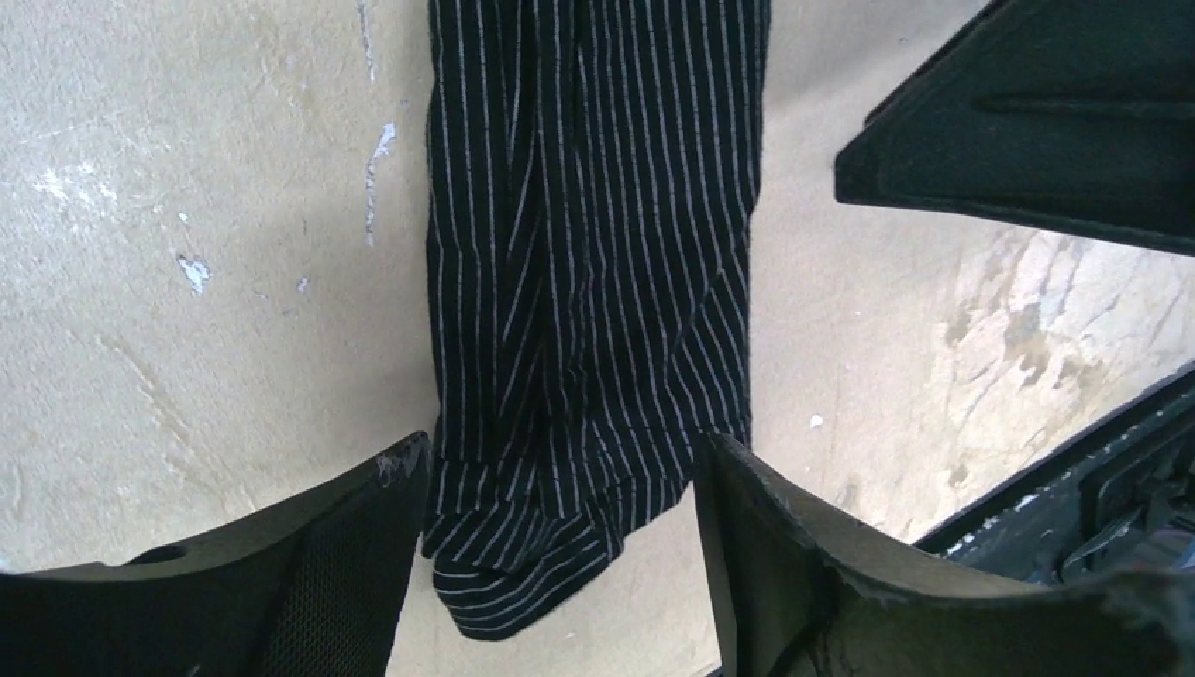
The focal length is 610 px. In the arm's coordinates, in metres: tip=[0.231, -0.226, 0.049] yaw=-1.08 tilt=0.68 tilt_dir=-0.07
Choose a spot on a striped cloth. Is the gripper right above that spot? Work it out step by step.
Striped cloth: pixel (595, 116)
Spot straight below the gripper: (542, 410)
Gap right in the picture ≈ 0.017 m
Gap up in the picture ≈ 0.079 m
Picture right, in the arm's axes = (cos(yaw), sin(yaw)) = (cos(-1.08), sin(-1.08)) = (0.471, -0.882)
Picture up, in the arm's axes = (-sin(yaw), cos(yaw)) = (0.882, 0.471)
Move = gap right × picture right + gap up × picture up = 0.017 × (0.471, -0.882) + 0.079 × (0.882, 0.471) = (0.078, 0.022) m
Goal = tip + move = (0.231, -0.226) + (0.078, 0.022) = (0.309, -0.204) m
Distance to move = √(0.078² + 0.022²) = 0.081 m
Lined up (within 0.02 m)? 0.081 ≥ 0.02, so no
